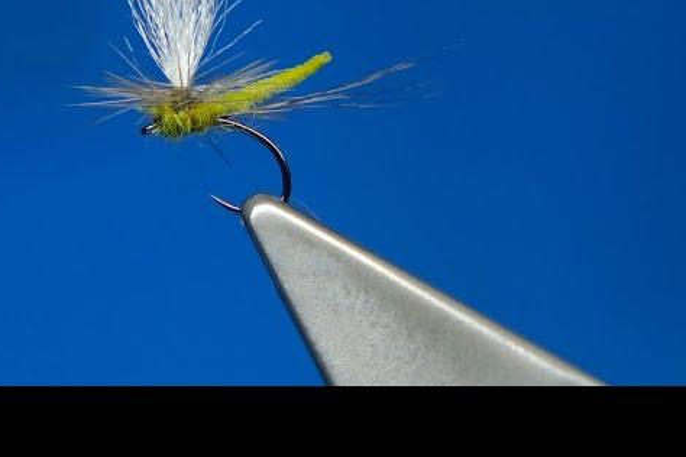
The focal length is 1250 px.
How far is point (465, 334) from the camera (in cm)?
7.0
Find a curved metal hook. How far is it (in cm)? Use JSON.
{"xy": [269, 149], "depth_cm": 8.8}
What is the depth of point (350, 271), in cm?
7.2
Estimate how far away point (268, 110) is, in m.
0.091
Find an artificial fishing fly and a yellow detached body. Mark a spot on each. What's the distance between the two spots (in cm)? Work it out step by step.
Artificial fishing fly: at (191, 57), depth ≈ 9.5 cm
Yellow detached body: at (227, 103), depth ≈ 9.1 cm
Difference across the image ≈ 0.5 cm
Depth difference = 9.5 - 9.1 = 0.4 cm
Distance = √(difference across the image² + depth difference²) = √(0.5² + 0.4²) = 0.6 cm
